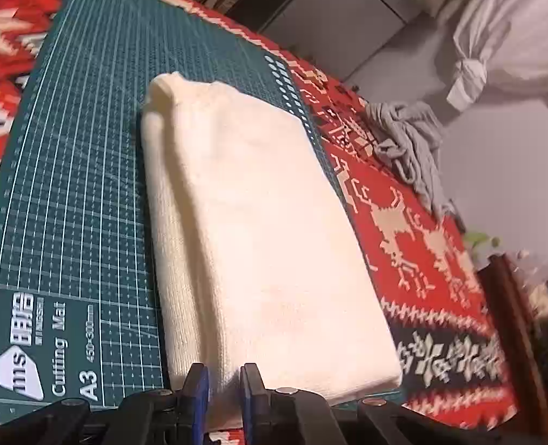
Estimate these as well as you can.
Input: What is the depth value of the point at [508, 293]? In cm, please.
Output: Close to 83.0cm.
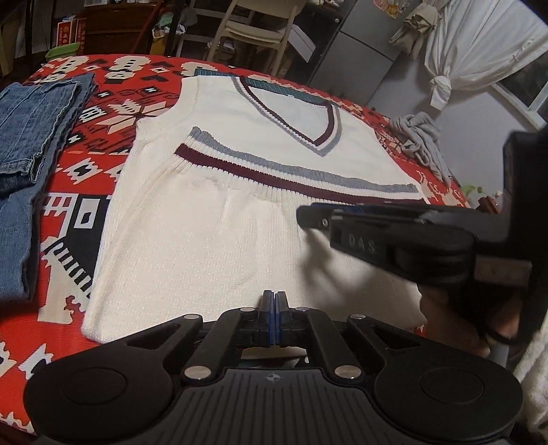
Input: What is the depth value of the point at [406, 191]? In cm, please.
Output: Close to 33.1cm.
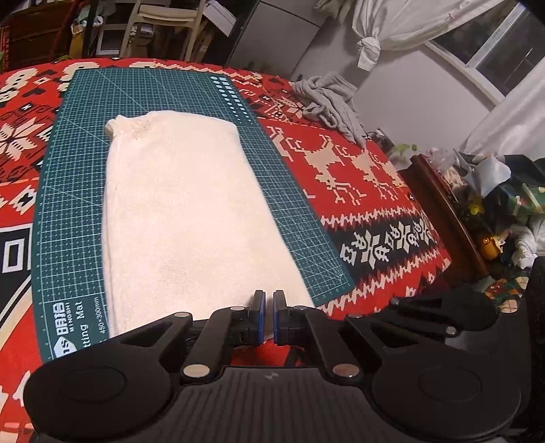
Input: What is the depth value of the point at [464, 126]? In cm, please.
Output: Close to 86.0cm.
